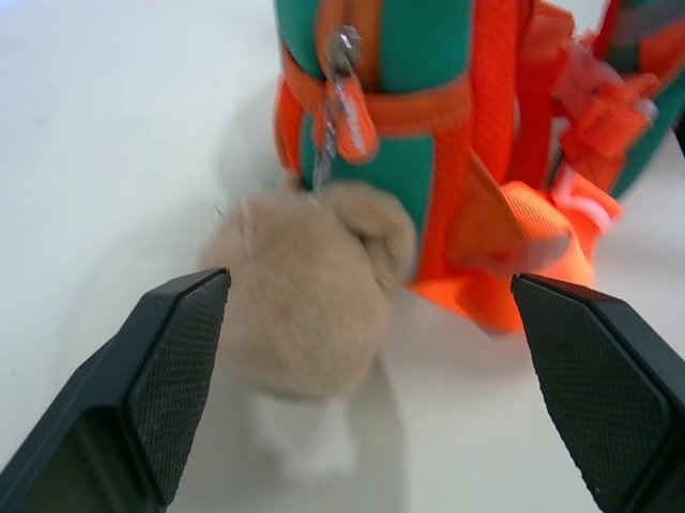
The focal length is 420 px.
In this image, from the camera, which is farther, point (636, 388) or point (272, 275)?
point (272, 275)

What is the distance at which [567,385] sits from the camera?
0.268ft

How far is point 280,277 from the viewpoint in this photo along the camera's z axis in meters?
0.12

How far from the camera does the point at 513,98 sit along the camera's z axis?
150 millimetres

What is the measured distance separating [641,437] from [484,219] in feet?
0.35

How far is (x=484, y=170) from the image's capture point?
0.485 feet

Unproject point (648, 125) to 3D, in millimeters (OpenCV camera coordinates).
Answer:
(136, -59, 186)

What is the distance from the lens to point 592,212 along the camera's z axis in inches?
7.20

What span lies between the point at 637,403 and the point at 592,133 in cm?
16.2

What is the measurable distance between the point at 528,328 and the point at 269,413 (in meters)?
0.11

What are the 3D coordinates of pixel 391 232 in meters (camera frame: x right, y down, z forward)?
(0.016, -0.008, 0.137)

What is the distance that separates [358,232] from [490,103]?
63mm

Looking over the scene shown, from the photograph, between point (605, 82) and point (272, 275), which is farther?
point (605, 82)

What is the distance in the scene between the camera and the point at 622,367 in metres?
0.07

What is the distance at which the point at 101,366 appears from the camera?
6.1cm

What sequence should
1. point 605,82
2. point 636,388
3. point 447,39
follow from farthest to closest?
point 605,82, point 447,39, point 636,388

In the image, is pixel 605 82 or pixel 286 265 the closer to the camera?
pixel 286 265

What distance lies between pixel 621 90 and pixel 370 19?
0.412 feet

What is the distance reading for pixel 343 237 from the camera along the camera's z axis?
132 mm

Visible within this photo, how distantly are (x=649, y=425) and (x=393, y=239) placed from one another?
0.287ft

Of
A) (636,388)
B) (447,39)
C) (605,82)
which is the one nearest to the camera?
(636,388)

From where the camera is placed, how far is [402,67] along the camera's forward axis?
12.3cm

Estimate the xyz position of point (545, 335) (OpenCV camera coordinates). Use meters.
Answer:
(0.044, 0.017, 0.090)
